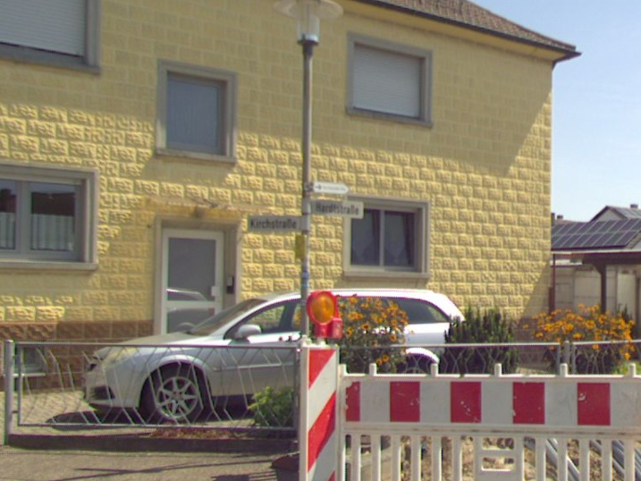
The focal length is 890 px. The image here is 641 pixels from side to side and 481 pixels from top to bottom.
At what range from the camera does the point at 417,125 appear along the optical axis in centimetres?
1707

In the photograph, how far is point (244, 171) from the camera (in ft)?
50.4

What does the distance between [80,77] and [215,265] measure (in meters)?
3.48

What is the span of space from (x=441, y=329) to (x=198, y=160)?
18.2ft

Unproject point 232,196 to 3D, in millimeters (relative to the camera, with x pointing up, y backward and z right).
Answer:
(706, -15273, -1369)

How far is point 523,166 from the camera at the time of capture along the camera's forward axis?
18.4 m

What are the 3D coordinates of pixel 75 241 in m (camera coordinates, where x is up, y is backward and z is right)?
(-0.03, -14.29, -3.57)

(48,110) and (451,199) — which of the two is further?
(451,199)

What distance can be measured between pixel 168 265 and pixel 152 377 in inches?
186

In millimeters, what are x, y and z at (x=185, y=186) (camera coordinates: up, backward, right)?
(832, -14907, -2075)

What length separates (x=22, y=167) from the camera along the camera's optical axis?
45.1 feet

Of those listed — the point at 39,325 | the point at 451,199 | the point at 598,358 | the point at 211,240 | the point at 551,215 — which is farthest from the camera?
the point at 551,215

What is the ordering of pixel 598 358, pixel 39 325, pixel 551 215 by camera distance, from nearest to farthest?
pixel 598 358 < pixel 39 325 < pixel 551 215

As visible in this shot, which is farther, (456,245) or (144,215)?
(456,245)

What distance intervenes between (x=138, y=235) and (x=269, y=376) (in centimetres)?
482

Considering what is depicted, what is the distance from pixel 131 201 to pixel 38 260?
1568mm

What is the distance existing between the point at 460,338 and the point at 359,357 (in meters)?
1.25

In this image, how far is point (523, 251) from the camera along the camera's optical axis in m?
18.4

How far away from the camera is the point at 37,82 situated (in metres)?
13.9

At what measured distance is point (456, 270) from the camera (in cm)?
1747

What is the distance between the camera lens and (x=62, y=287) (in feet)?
45.7

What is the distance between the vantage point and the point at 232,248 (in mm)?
15282
